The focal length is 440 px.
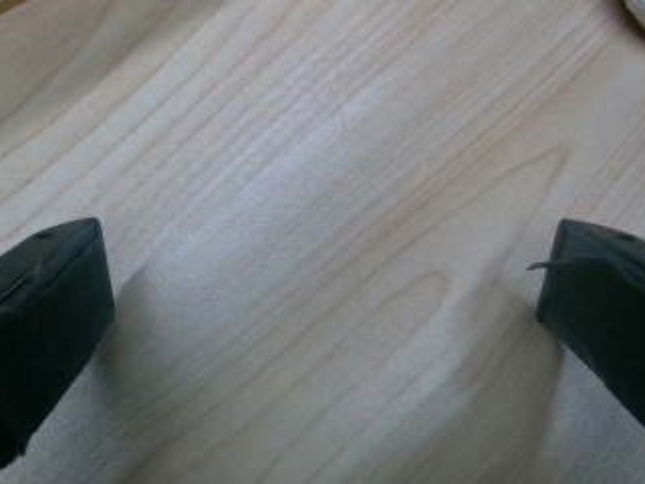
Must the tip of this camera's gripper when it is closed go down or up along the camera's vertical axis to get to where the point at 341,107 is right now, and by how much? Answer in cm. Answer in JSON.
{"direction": "up", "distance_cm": 3.8}

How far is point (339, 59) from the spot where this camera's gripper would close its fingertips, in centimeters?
5.5

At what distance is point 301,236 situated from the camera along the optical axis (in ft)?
0.335

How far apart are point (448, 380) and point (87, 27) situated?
135mm

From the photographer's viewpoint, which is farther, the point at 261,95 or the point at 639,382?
the point at 261,95

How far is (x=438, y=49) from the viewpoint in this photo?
0.418 feet

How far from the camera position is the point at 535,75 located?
126 millimetres

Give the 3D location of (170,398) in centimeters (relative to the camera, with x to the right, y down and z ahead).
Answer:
(-3.1, 3.2, 8.7)

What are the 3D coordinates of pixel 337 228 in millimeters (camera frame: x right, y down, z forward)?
(3, -3, 104)

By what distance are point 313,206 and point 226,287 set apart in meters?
0.028

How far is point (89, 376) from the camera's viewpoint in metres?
0.087

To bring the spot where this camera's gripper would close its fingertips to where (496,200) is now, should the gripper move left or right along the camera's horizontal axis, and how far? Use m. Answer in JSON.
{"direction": "right", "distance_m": 0.040}

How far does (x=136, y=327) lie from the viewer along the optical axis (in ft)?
0.301

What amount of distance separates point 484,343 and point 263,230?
0.179 feet

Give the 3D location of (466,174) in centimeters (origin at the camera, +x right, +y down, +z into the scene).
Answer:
(3.6, -1.7, 11.2)

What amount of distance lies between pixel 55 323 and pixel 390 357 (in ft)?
0.207

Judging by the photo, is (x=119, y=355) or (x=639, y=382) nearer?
(x=639, y=382)

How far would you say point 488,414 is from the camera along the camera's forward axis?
0.090m

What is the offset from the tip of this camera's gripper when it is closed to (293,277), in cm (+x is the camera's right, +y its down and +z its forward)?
(-0.9, 0.6, -1.4)

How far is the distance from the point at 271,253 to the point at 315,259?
0.034 feet

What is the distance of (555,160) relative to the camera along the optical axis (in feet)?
0.377

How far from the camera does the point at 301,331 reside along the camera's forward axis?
9.4 centimetres

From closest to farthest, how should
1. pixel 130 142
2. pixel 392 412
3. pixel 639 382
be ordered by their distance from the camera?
pixel 639 382 → pixel 392 412 → pixel 130 142

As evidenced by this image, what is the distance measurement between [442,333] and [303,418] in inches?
1.36

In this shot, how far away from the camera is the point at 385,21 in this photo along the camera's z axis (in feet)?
0.429

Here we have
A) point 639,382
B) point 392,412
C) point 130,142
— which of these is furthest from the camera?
point 130,142
